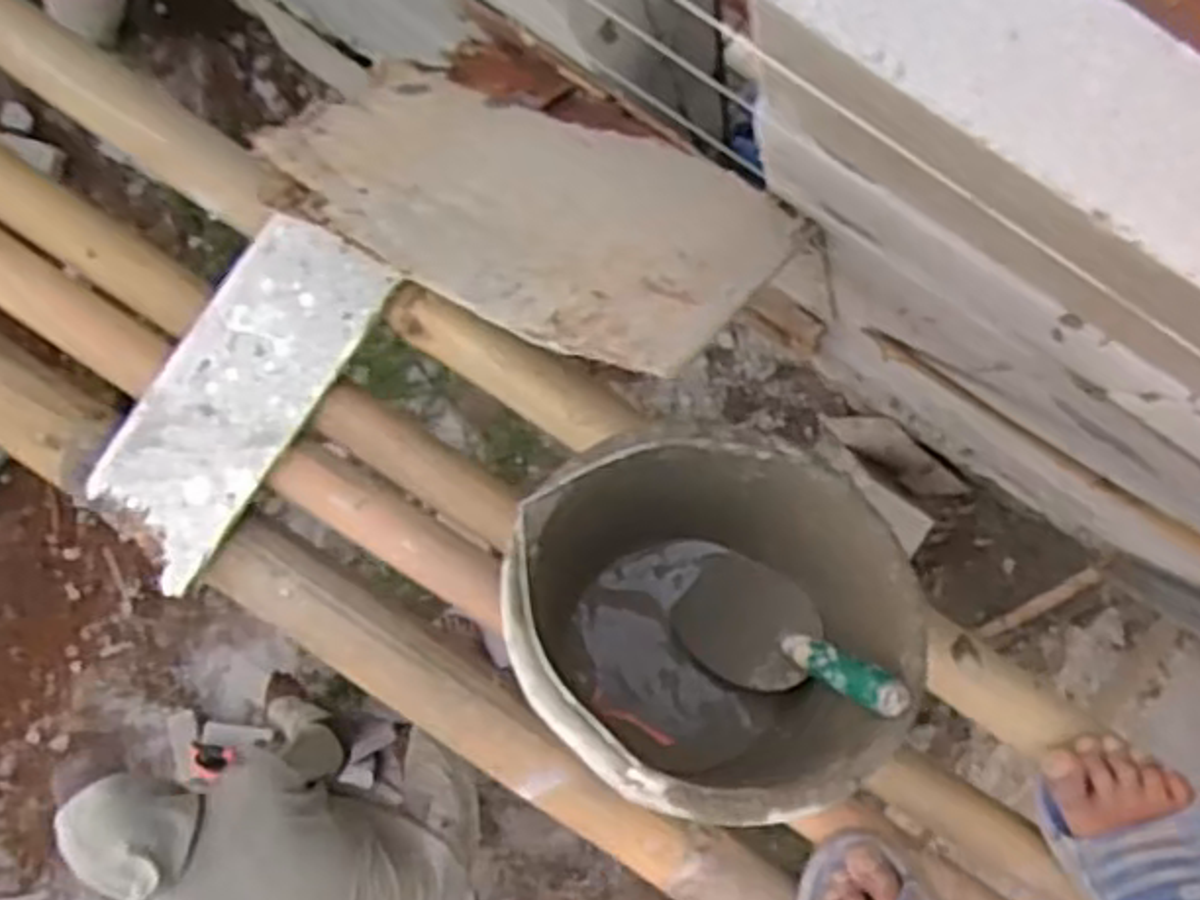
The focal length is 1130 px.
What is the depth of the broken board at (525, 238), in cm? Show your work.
Endpoints: (251, 135), (760, 288)
Physical size ≈ 40.0 cm
Size in pixels = √((760 − 251)² + (288 − 135)²) = 531 px
Depth = focal length × physical size ÷ size in pixels = 1130 × 40.0 ÷ 531 = 85.1 cm
